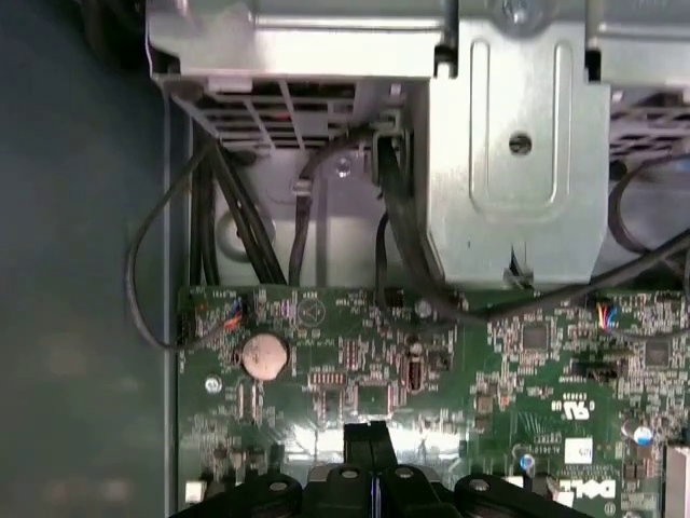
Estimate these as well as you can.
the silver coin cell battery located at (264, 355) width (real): 2.0 centimeters.
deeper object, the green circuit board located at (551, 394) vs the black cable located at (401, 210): The green circuit board.
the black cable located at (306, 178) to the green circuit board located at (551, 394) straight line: 15.1 centimeters.
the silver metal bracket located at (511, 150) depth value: 11.2 centimeters.
